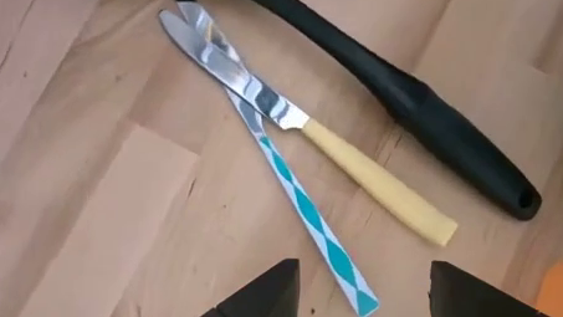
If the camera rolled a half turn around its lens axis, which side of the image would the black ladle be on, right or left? Left
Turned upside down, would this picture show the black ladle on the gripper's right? No
